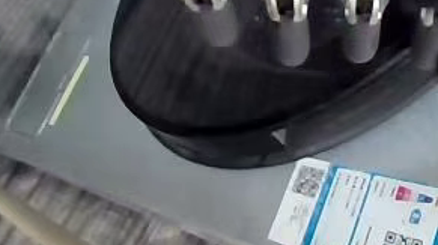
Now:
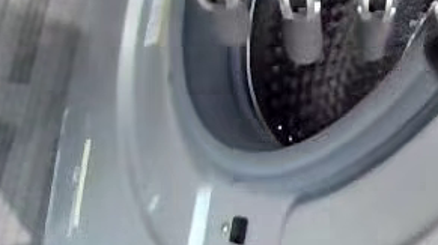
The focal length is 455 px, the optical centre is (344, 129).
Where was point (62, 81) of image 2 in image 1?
[57, 8]
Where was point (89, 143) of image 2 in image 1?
[87, 59]
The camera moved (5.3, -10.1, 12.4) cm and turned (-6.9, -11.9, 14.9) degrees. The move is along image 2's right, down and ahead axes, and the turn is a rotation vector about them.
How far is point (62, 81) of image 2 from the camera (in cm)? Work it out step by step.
Match in image 1: (57, 8)
Lens distortion: small
Without the rotation = (57, 8) rotated by (6.9, 11.9, -14.9) degrees = (143, 25)
Parallax in x = 143 − 62 = 81 px
Pixels from centre = 143 − 344 = -201 px
Depth = (focal length × move right − pixels from centre × move ahead) ÷ parallax = (455 × 5.3 − (-201) × 12.4) ÷ 81 = (2411.5 − (-2492.4)) ÷ 81 = 4903.9 ÷ 81 = 60.5 cm
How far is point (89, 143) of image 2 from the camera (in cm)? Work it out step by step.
Match in image 1: (87, 59)
Lens distortion: small
Without the rotation = (87, 59) rotated by (6.9, 11.9, -14.9) degrees = (181, 64)
Parallax in x = 181 − 89 = 92 px
Pixels from centre = 181 − 344 = -163 px
Depth = (focal length × move right − pixels from centre × move ahead) ÷ parallax = (455 × 5.3 − (-163) × 12.4) ÷ 92 = (2411.5 − (-2021.2)) ÷ 92 = 4432.7 ÷ 92 = 48.2 cm
